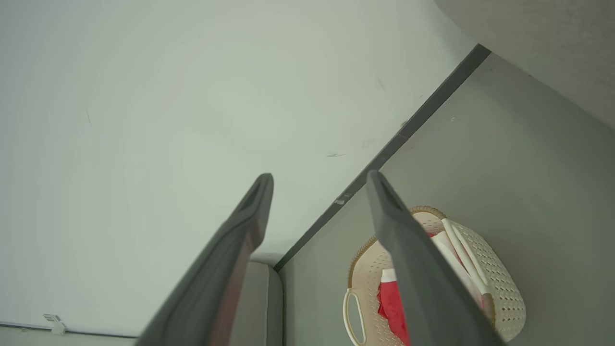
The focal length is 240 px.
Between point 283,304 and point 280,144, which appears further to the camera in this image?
point 283,304

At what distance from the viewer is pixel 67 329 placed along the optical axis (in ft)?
4.116

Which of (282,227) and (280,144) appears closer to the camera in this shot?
(280,144)

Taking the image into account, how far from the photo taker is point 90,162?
0.639 m

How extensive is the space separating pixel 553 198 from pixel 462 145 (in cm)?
19.9

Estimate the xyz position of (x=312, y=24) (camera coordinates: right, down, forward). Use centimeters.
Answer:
(0.7, -28.2, 44.4)

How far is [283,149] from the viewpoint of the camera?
68.1 centimetres

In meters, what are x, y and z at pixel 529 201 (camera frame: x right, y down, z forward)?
(0.368, 0.046, 0.384)

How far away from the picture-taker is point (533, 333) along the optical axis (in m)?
0.329

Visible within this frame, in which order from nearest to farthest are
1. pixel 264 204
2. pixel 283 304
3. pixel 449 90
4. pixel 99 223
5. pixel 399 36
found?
pixel 264 204, pixel 399 36, pixel 449 90, pixel 99 223, pixel 283 304

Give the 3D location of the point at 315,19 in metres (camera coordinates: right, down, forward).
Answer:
(0.013, -0.287, 0.438)

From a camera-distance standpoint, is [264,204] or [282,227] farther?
[282,227]

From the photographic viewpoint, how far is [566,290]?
0.314 metres

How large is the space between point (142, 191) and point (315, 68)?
0.682 meters

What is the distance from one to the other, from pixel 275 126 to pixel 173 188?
424 mm

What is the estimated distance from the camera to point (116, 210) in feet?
2.692

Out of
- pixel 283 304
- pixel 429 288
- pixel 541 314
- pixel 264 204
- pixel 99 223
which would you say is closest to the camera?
pixel 429 288

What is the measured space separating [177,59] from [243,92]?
143 mm

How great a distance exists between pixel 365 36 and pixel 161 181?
712 millimetres

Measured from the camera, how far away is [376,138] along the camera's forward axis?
2.207 ft

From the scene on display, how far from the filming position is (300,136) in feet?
2.128

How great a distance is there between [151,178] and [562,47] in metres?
0.891

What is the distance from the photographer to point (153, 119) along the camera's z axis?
1.876 feet
